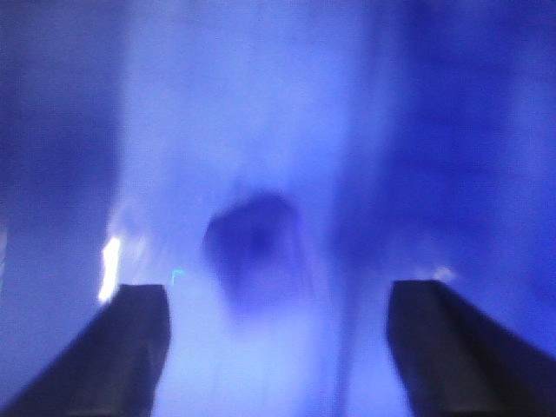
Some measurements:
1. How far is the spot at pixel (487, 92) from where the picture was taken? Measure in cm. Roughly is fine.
26
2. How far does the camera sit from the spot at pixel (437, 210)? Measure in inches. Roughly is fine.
10
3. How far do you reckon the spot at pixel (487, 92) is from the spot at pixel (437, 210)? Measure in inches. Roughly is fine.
3
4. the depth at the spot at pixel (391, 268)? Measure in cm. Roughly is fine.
25
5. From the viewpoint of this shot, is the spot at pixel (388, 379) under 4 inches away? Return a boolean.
False
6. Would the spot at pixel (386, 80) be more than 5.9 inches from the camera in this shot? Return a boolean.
True
